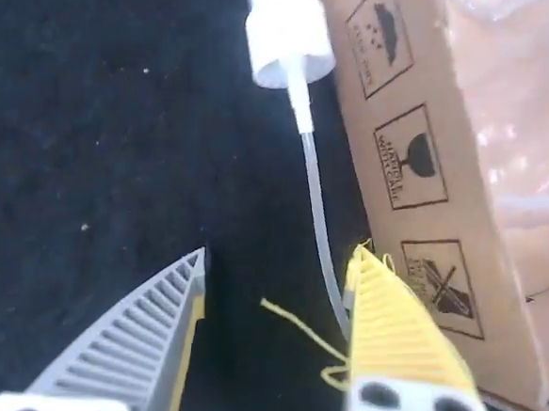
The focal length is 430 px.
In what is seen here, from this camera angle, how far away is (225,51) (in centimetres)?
12.6

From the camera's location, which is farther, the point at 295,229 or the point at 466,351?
the point at 295,229

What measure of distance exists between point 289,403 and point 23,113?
10.8 centimetres

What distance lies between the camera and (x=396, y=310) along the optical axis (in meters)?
0.104

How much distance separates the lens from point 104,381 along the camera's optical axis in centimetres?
8.0

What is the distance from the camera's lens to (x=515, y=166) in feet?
0.491

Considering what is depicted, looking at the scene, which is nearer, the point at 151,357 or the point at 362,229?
the point at 151,357

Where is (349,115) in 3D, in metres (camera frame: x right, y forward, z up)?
(0.022, 0.127, 0.027)

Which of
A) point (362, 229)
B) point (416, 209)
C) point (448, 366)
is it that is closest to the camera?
point (448, 366)

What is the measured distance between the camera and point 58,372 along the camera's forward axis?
0.264ft

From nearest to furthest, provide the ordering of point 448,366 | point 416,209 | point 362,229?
point 448,366 → point 416,209 → point 362,229

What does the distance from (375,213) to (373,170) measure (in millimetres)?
14

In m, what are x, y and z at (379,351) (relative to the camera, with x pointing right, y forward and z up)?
(0.022, 0.092, -0.031)

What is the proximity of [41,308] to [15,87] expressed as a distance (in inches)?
2.30

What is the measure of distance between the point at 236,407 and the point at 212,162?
0.070m

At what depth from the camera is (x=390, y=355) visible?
0.091 metres

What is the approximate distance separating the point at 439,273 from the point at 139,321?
7.2 centimetres

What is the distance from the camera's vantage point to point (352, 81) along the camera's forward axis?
121mm

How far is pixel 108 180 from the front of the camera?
0.376ft

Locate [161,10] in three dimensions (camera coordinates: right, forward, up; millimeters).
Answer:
(-32, 122, 56)

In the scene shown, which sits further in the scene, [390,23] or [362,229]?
[362,229]

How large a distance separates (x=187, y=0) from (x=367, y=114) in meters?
0.062

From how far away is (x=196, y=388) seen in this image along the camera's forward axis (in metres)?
0.118
